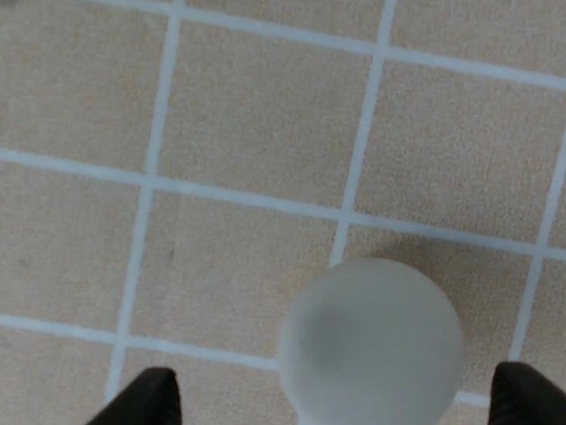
The surface at x=209, y=66 and the surface at x=334, y=104: distance? Answer: Around 31 millimetres
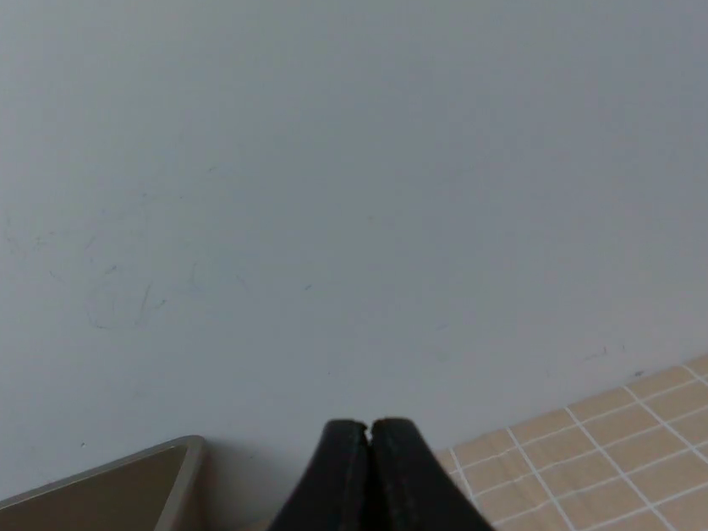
The surface at x=150, y=265 and the surface at x=246, y=132: distance? Answer: Around 123 millimetres
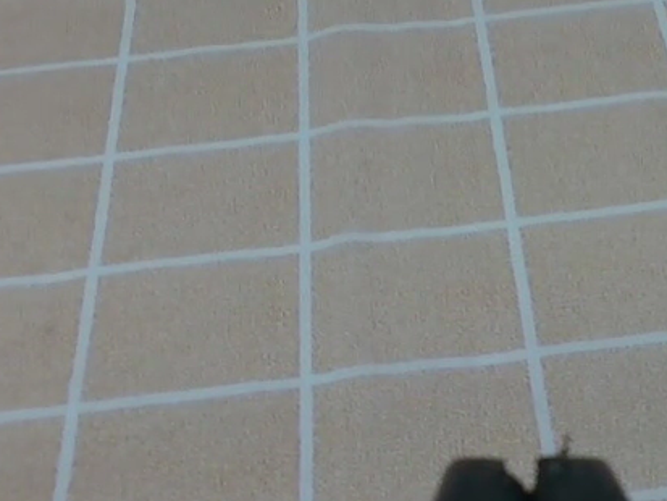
The surface at x=201, y=123 and the surface at x=154, y=275: distance? Answer: Around 53 millimetres
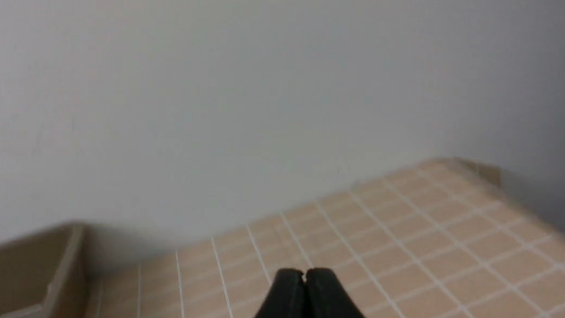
The surface at x=11, y=54 and the surface at x=522, y=110: distance? Answer: Around 633 millimetres
